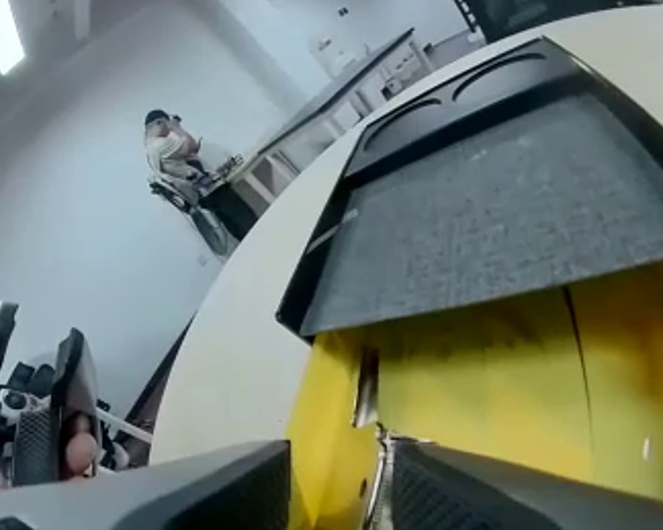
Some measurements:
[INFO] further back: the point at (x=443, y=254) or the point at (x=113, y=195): point at (x=113, y=195)
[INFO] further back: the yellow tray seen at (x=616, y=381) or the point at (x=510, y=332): point at (x=510, y=332)
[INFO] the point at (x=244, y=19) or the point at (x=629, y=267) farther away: point at (x=244, y=19)
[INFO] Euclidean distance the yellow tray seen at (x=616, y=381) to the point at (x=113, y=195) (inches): 116
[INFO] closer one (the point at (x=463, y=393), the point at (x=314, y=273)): point at (x=463, y=393)
